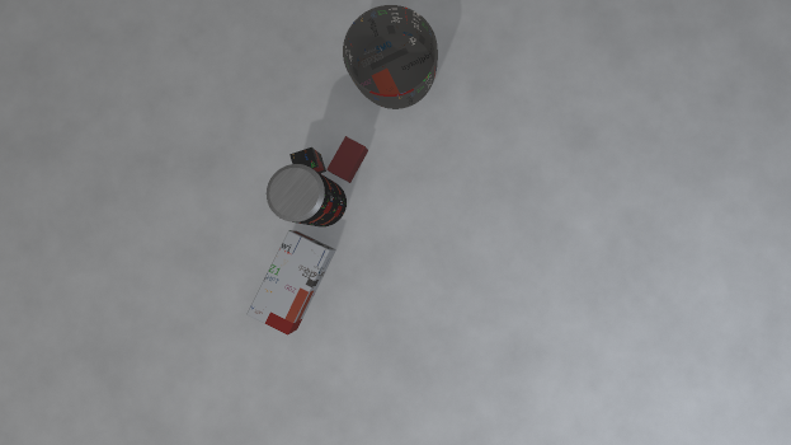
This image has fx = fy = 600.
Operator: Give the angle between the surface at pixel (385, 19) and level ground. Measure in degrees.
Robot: 88
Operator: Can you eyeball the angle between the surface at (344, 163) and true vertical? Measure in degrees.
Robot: 90
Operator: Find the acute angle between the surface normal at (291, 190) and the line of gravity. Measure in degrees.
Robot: 0
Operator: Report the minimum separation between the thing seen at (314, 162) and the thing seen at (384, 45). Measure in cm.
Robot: 8
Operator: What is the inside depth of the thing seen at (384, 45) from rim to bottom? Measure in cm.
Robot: 7
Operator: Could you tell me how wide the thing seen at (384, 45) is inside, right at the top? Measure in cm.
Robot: 9
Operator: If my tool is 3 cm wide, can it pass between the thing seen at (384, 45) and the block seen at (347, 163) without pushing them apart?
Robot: Yes.
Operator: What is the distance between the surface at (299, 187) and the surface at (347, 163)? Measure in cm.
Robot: 12
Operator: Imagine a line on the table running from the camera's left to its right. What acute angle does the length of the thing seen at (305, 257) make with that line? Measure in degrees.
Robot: 64
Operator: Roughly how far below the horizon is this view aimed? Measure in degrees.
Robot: 85
